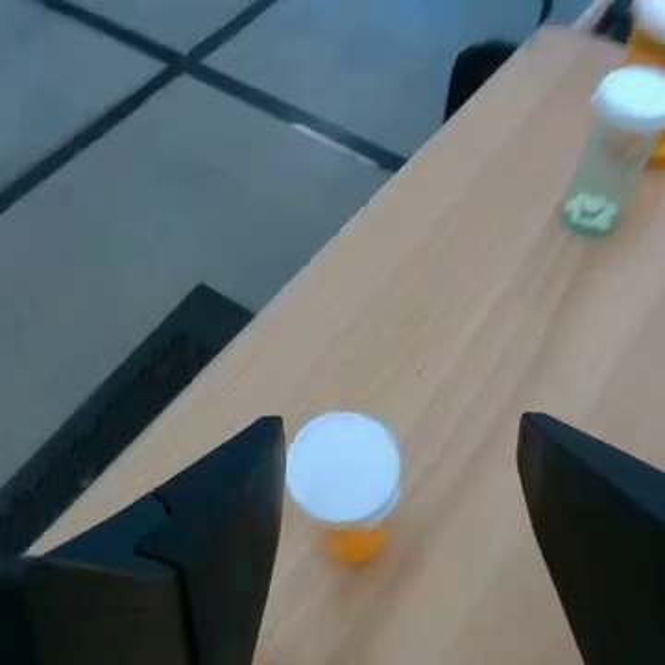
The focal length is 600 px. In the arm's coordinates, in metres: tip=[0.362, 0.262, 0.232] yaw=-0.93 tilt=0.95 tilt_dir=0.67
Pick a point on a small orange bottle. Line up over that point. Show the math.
Small orange bottle: at (346, 484)
Spot straight below the gripper: (396, 496)
Offset right in the picture ≈ -0.010 m
Offset up in the picture ≈ 0.003 m
Picture right, in the arm's axes = (cos(yaw), sin(yaw)) = (cos(-0.93), sin(-0.93)) = (0.598, -0.802)
Picture up, in the arm's axes = (-sin(yaw), cos(yaw)) = (0.802, 0.598)
Move = offset right * picture right + offset up * picture up = -0.010 * (0.598, -0.802) + 0.003 * (0.802, 0.598) = (-0.004, 0.010) m
New position = tip + move = (0.362, 0.262) + (-0.004, 0.010) = (0.358, 0.272) m
Distance to move = sqrt((-0.004)^2 + 0.010^2) = 0.011 m
Lined up before moving (within 0.02 m)? 0.011 < 0.02, so yes
